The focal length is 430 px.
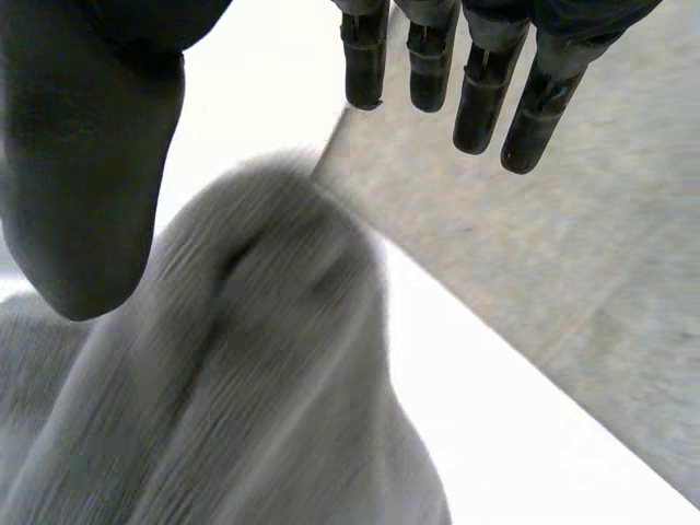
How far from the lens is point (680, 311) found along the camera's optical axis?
1.670ft

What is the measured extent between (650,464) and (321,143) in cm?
75.2

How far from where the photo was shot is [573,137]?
1.944ft

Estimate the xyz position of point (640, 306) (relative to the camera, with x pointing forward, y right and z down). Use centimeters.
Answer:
(53.7, 37.0, 6.0)

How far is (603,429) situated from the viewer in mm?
549

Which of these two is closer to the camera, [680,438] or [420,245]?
[680,438]

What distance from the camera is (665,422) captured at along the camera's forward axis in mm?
516

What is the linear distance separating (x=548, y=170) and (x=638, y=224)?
0.14 m

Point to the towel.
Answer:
(253, 361)

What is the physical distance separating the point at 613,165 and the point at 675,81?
114 mm

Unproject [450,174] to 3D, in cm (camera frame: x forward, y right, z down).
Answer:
(71.9, 17.3, -14.1)

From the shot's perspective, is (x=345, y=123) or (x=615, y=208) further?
(x=345, y=123)

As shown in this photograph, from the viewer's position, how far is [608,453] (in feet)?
1.68

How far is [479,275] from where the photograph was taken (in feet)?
2.23

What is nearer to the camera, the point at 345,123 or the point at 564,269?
the point at 564,269

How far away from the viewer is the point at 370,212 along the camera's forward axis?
32.74 inches

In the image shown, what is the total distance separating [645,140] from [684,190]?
0.08 meters

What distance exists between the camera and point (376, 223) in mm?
821
